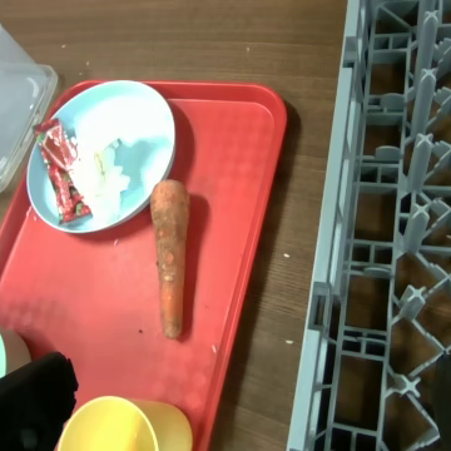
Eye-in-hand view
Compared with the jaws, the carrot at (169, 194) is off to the left.
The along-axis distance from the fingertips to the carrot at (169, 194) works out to 0.28 m.
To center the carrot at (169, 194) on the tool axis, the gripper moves 0.08 m to the left and 0.06 m down.
